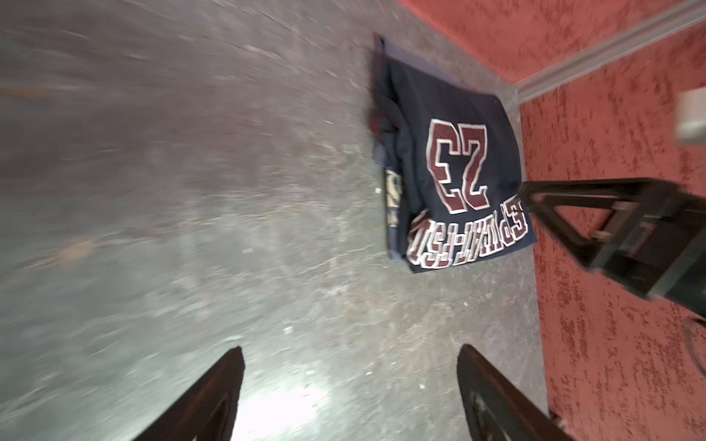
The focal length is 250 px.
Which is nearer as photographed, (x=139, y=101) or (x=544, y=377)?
(x=139, y=101)

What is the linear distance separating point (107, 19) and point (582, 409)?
920 millimetres

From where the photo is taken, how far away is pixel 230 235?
21.9 cm

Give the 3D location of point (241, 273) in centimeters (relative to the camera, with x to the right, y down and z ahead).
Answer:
(-9.7, 4.6, 22.1)

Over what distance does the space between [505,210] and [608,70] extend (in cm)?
43.2

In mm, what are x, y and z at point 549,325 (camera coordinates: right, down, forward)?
(468, 233, 582)

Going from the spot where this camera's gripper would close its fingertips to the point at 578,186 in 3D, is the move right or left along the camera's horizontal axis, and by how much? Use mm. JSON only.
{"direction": "right", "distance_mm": 180}

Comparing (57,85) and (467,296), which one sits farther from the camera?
(467,296)

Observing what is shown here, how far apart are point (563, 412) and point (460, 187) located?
1.949 feet

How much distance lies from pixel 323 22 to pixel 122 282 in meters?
0.322

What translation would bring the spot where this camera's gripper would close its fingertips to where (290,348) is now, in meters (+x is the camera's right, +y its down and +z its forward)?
(-0.057, 0.065, 0.143)

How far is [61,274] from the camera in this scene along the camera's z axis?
16.1 cm

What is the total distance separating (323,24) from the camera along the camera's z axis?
0.302 metres

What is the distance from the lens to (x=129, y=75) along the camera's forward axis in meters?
0.192

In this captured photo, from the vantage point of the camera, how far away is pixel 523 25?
46.1 centimetres

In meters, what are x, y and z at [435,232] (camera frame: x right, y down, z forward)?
(0.101, 0.014, 0.295)

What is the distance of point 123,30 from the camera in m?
0.192

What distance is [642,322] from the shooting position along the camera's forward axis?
1.523 feet

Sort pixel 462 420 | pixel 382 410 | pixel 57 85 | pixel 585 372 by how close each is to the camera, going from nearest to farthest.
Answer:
pixel 57 85 → pixel 382 410 → pixel 462 420 → pixel 585 372

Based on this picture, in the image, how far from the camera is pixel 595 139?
53.9cm

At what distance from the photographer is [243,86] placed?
0.785 feet

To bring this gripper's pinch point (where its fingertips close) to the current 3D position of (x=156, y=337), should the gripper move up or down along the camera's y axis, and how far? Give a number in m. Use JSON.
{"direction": "down", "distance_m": 0.032}

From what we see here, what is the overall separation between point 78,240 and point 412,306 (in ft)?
1.082

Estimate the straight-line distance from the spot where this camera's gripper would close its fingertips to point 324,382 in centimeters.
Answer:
19.2

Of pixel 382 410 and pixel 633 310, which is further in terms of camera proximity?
pixel 633 310

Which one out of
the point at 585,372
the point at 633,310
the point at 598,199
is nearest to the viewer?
the point at 598,199

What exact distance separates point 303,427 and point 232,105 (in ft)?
0.960
